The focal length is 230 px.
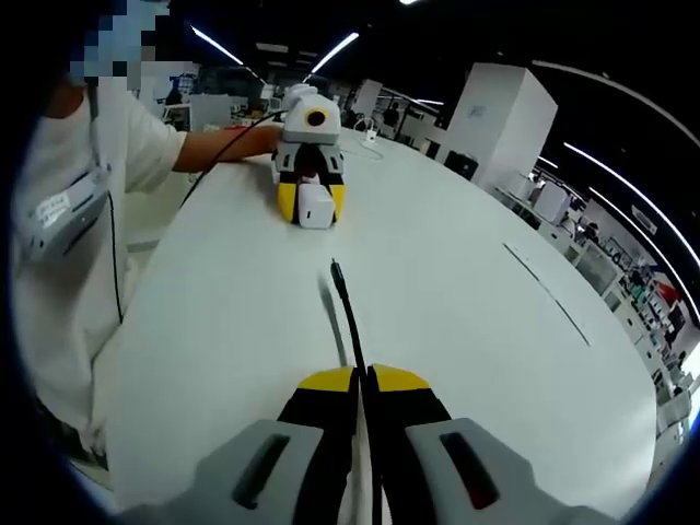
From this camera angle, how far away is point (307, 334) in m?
0.146

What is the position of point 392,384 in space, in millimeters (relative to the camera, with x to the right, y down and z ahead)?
(13, 51, 91)

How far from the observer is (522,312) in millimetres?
252

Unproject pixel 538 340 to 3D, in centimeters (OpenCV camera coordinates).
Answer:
(21.6, 9.1, 21.3)

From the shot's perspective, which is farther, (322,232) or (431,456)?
(322,232)

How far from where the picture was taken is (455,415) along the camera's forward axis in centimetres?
12.3

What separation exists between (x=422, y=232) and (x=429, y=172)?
663mm

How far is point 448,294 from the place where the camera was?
23.0cm

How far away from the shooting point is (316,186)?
0.255 m

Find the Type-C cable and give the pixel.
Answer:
[348, 313]

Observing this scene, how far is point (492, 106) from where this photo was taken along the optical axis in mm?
2175

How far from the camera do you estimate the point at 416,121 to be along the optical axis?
16.995 ft

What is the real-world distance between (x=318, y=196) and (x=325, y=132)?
0.096m

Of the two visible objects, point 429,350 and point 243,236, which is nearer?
point 429,350

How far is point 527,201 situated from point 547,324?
105.36 inches

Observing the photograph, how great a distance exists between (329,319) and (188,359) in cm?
10.1

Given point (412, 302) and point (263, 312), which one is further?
point (412, 302)

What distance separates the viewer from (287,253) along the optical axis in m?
0.205
